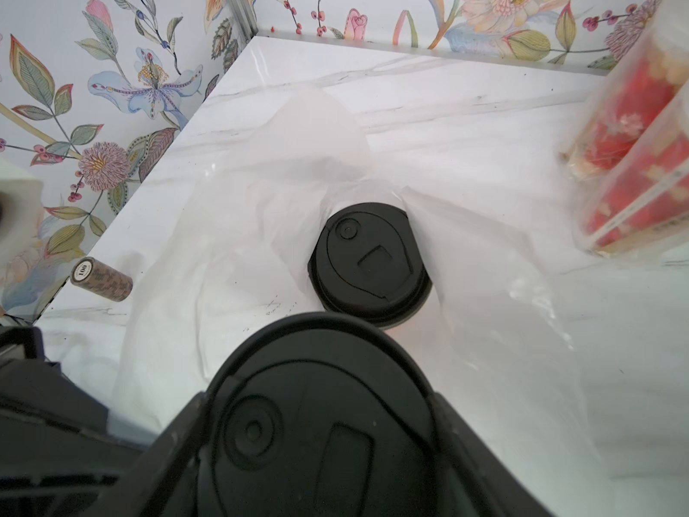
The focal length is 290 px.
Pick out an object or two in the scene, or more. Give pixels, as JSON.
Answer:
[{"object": "bag", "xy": [225, 269]}]

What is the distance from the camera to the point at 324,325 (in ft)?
0.323

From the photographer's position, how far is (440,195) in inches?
16.38

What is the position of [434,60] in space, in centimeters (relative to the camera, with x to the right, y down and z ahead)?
(15.8, -33.0, 52.3)

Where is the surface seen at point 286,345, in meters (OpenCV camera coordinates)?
(-0.019, 0.026, 0.094)

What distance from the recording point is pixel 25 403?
84mm

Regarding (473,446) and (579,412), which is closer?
(473,446)

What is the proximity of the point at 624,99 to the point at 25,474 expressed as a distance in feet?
1.549

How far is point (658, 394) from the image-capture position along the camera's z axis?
309 millimetres

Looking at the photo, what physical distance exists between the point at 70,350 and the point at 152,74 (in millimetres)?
482

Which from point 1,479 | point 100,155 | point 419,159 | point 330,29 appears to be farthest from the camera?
point 330,29

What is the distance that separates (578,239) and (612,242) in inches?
1.53

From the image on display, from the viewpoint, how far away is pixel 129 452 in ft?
0.290

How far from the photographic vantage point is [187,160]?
0.508m

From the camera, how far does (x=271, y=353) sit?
0.305 feet

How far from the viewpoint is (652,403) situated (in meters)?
0.307

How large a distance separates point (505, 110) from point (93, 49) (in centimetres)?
66.6

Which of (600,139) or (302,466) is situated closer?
(302,466)
